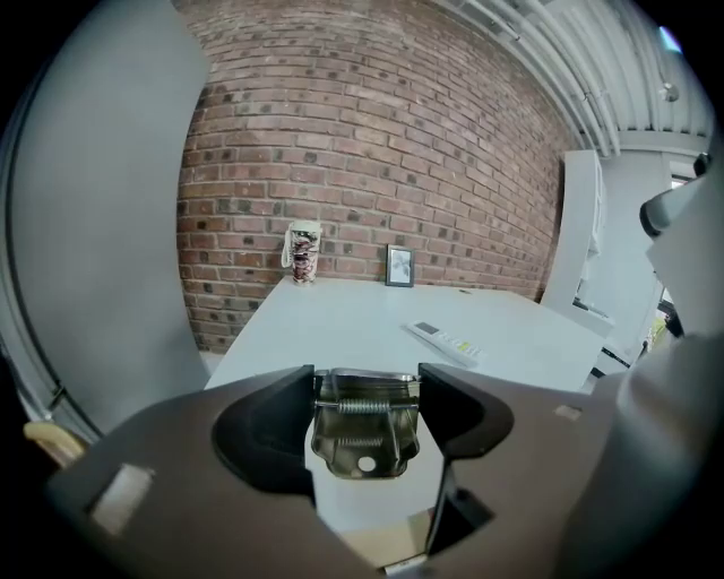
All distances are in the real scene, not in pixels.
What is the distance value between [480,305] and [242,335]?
69.7 cm

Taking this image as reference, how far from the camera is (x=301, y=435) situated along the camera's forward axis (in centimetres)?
7.7

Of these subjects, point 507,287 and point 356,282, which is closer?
point 356,282

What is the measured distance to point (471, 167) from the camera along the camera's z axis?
58.2 centimetres

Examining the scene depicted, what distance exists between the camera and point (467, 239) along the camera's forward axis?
697mm

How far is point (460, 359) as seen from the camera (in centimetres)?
24.9

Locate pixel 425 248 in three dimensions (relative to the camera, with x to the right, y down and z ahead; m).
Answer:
(0.252, -0.160, 0.665)

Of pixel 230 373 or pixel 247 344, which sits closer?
pixel 230 373

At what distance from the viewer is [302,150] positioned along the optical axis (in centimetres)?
44.8

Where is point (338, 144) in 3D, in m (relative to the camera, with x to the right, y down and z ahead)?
(-0.082, -0.473, 0.464)

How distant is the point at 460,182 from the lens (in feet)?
1.963

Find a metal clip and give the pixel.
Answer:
(364,434)

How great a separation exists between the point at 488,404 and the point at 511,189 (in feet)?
3.650

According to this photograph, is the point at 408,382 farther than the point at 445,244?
No

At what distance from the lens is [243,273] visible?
53.8 centimetres

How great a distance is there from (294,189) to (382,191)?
0.298m

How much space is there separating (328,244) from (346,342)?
1.286ft

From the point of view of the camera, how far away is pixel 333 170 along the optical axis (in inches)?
19.41
